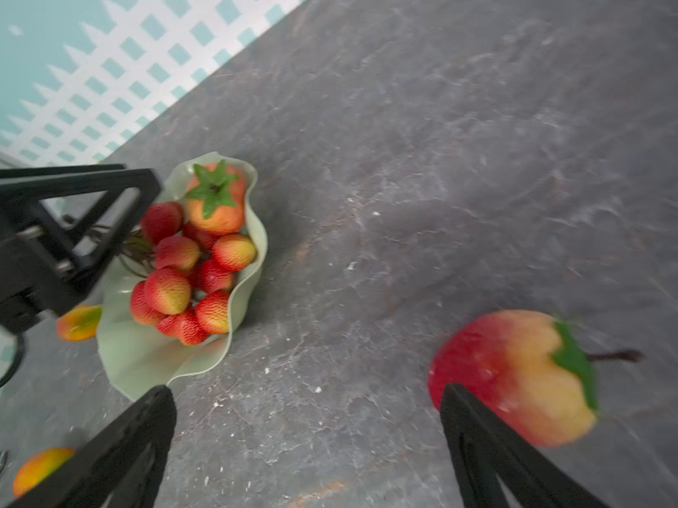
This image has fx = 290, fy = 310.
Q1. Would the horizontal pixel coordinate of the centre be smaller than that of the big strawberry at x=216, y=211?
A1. No.

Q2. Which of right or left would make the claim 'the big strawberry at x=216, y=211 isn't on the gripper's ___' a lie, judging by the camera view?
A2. Left.

